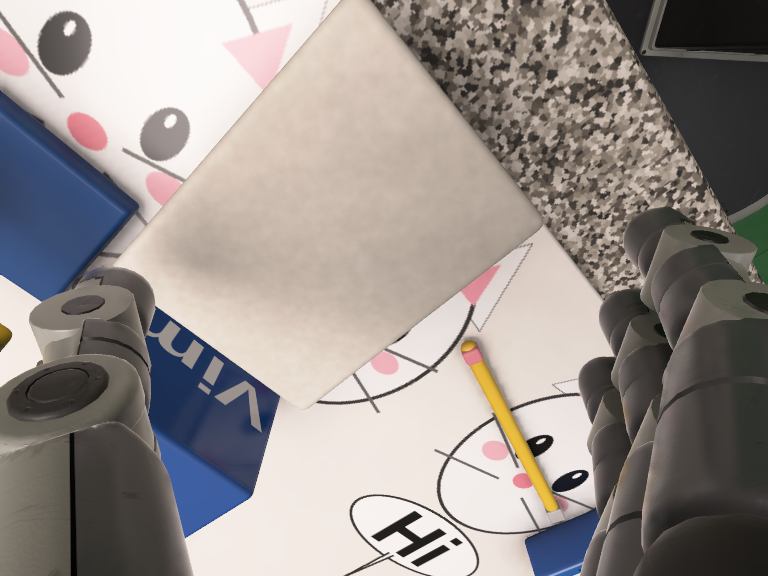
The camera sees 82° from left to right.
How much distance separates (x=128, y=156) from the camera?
29.9 cm

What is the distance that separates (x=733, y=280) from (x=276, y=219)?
155mm

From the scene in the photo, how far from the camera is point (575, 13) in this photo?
0.27 metres

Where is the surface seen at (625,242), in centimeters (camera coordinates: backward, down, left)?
(-14.6, -1.5, -8.0)

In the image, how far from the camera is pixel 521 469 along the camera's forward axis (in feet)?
1.48

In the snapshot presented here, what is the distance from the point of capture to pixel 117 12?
26.0cm

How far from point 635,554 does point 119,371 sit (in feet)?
0.35

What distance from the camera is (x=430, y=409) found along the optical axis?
1.349 feet

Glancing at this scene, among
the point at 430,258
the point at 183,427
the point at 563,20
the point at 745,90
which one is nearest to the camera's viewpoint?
the point at 430,258

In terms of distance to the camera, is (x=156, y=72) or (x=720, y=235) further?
(x=156, y=72)

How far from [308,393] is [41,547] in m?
0.17

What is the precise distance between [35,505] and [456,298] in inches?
12.17

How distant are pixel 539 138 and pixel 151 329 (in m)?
0.28

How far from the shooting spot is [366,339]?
217mm

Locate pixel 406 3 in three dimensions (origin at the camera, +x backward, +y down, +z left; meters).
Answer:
(-0.267, -0.173, -0.014)

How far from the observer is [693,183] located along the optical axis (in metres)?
0.32

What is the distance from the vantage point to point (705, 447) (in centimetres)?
5.4

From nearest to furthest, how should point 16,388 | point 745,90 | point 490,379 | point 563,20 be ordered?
point 16,388 < point 563,20 < point 490,379 < point 745,90

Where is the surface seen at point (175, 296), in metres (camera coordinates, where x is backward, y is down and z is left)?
(-0.204, 0.004, 0.097)

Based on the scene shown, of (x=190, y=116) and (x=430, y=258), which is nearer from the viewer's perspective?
(x=430, y=258)

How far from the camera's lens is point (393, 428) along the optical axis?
42.2cm

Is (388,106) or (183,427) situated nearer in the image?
(388,106)
